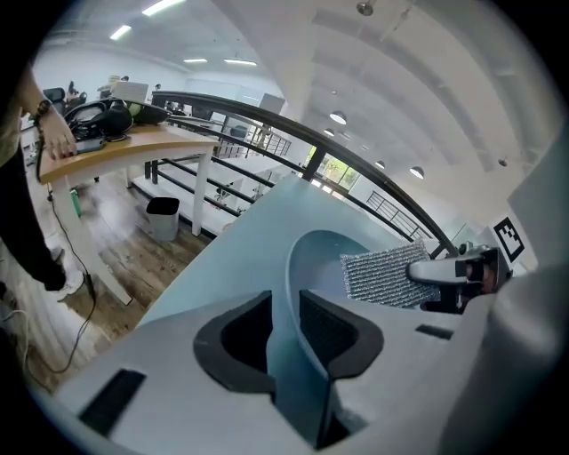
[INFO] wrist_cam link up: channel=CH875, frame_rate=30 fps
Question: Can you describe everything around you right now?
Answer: I'm in a bright, open room with a high white ceiling, hanging lamps and a dark metal railing. Close to me are gripper jaws at a blue plate, with a grey textured pad held by another gripper on the right. On the left, a person stands with a hand on a wooden-topped table that has dark items on it, and a bin sits on the wood floor nearby.

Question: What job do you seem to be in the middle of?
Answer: Wiping or scrubbing a plate

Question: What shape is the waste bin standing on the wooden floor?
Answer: It is a roughly cylindrical bin with an open top.

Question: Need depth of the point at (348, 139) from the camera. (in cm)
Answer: 572.5

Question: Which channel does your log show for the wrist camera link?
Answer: CH875

